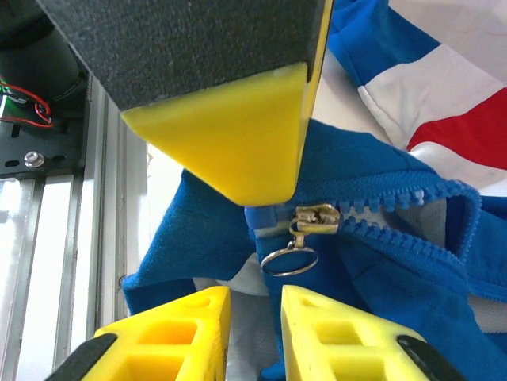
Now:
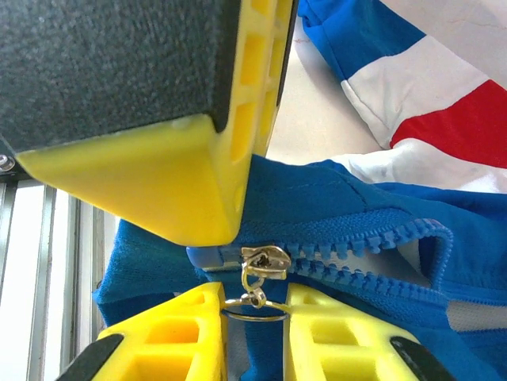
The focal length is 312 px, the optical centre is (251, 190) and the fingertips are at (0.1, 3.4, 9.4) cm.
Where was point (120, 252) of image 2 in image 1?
[169, 225]
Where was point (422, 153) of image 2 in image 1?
[440, 157]
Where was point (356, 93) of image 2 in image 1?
[373, 98]
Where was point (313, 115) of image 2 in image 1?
[332, 119]
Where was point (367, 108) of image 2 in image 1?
[384, 113]
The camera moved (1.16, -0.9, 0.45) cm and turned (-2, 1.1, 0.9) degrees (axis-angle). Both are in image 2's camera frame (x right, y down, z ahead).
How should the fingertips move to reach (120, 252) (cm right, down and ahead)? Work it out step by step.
In image 1: (169, 225)
Lens distortion: small
Corrected for the turn = (169, 225) rotated by (2, -1.1, -0.9) degrees = (163, 215)
Disparity in x = 163 - 120 = 43 px
Pixels from centre = 163 - 251 = -88 px
Depth = (focal length × move right - pixels from centre × move ahead) / disparity = (312 × 1.16 - (-88) × 0.45) / 43 = (361.92 - (-39.6)) / 43 = 401.52 / 43 = 9.3 cm
Right of the camera = (x - centre x) × depth / focal length = (120 - 251) × 9.3 / 312 = -3.9 cm
Down from the camera = (y - centre y) × depth / focal length = (252 - 190) × 9.3 / 312 = 1.8 cm
Offset = (right, down, depth) - fingertips = (-3.9, 1.8, 9.3) - (0.1, 3.4, 9.4) = (-4.0, -1.6, -0.1) cm
Between the fingers? maybe
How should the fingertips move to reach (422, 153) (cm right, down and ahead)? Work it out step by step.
In image 1: (440, 157)
Lens distortion: small, but the shift is too small to rely on once the turn is undone
Estimated depth ≈ 25.8 cm
Right of the camera = (x - centre x) × depth / focal length = (422 - 251) × 25.8 / 312 = 14.1 cm
Down from the camera = (y - centre y) × depth / focal length = (153 - 190) × 25.8 / 312 = -3.1 cm
Offset = (right, down, depth) - fingertips = (14.1, -3.1, 25.8) - (0.1, 3.4, 9.4) = (14.0, -6.5, 16.4) cm
Between the fingers? no
